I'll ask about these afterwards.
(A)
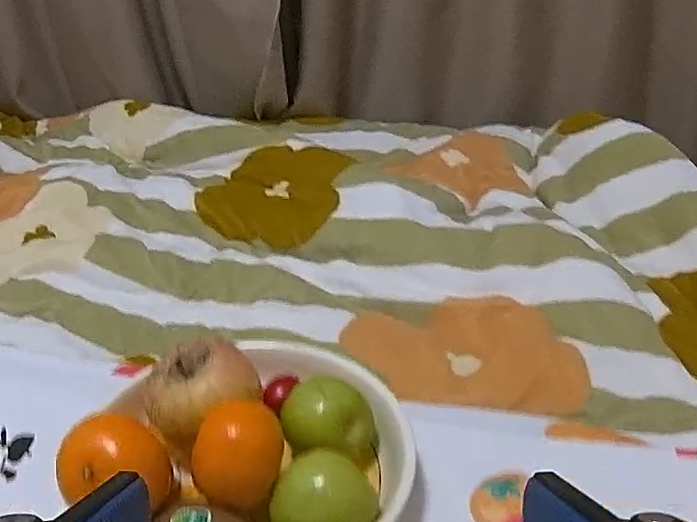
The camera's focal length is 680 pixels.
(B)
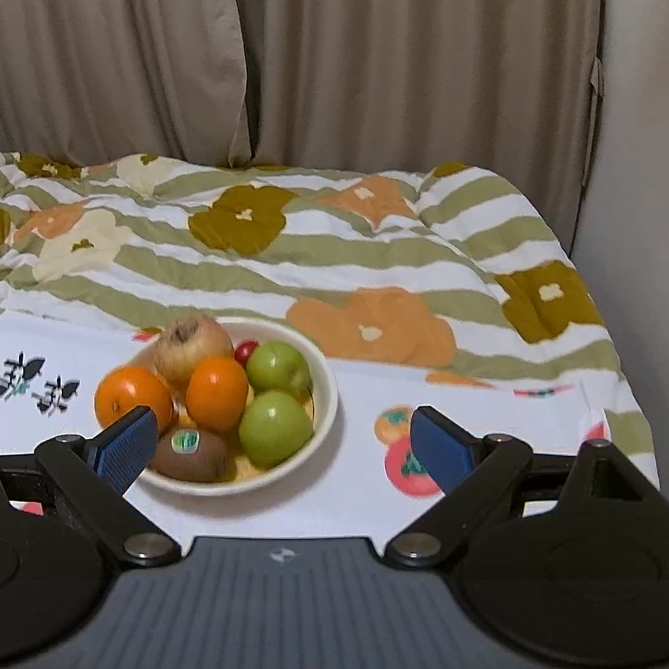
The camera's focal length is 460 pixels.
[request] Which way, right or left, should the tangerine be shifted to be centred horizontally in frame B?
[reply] right
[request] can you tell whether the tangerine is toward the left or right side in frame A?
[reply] left
